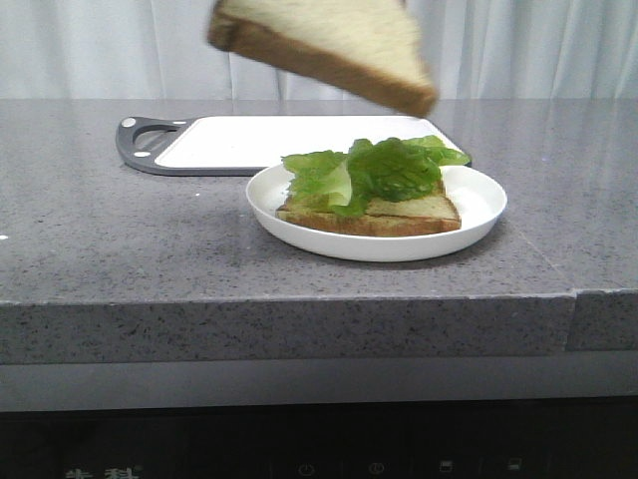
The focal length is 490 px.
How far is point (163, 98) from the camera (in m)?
0.844
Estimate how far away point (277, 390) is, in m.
0.308
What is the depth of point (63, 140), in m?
0.866
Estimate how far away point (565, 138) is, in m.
0.876
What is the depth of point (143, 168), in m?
0.462
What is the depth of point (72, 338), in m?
0.266
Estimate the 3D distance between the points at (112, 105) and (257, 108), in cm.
25.3
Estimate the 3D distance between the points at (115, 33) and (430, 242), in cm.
76.4
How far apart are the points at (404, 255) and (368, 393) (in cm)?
9.6
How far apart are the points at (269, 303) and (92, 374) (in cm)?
12.7
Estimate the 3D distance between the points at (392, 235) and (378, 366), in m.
0.082
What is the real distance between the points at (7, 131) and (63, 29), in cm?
20.3
